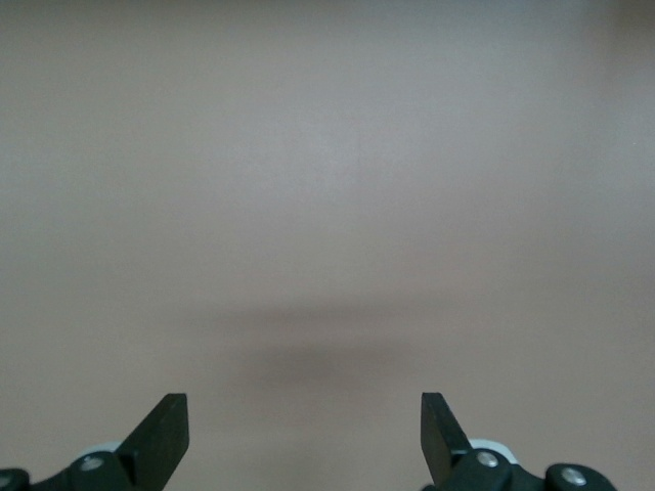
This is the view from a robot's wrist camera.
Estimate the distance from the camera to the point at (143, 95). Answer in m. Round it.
0.56 metres.

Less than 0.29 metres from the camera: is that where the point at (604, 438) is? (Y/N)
N.

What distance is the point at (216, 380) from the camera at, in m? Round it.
0.60 metres.

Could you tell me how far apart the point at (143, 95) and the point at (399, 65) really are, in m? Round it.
0.37 metres.

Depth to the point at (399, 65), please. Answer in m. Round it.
0.56 metres.

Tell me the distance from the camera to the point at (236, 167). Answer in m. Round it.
0.57 metres.

